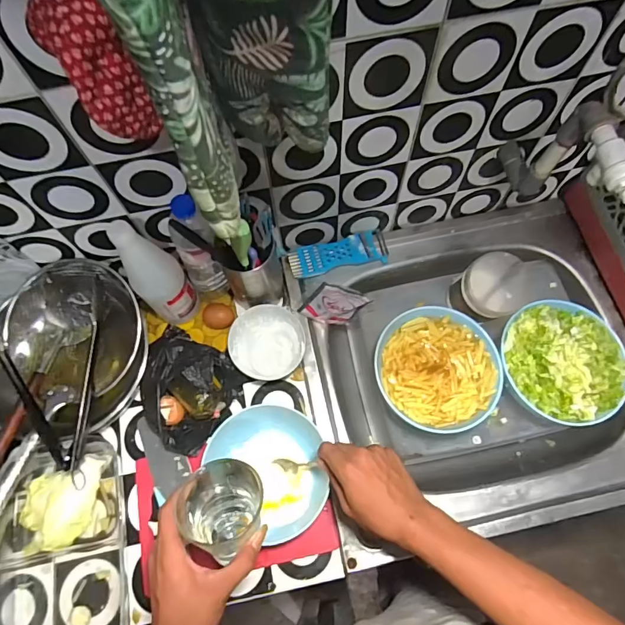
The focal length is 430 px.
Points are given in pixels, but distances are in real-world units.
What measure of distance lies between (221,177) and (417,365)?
428 millimetres

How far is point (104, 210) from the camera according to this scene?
1.900 feet

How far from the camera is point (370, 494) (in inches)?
18.87

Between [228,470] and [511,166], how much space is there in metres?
0.56

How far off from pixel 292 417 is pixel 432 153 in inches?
16.96

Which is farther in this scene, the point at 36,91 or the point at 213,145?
the point at 36,91

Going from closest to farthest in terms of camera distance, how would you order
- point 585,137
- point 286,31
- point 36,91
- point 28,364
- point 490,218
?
point 286,31 → point 36,91 → point 585,137 → point 28,364 → point 490,218

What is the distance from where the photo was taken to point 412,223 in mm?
771

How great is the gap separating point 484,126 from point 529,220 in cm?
25.7

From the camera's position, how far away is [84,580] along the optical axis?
1.975 ft

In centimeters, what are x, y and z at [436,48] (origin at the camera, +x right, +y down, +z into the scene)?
(13.3, -28.3, 46.3)

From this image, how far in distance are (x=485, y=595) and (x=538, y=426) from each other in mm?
298

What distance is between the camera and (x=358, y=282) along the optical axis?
2.525 ft

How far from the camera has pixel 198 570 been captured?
43.3 cm

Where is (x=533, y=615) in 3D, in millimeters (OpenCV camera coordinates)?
(195, 268, 383)

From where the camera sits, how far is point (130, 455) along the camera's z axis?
66.8cm

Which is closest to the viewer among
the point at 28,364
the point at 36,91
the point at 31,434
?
the point at 36,91

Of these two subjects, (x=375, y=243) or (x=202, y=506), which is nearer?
(x=202, y=506)

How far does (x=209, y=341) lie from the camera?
0.73m

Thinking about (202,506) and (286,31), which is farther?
(202,506)

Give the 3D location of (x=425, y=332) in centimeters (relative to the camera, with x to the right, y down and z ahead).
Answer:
(16.5, 2.9, 63.5)

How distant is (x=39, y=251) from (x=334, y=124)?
0.46m

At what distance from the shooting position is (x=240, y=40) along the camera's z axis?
10.95 inches
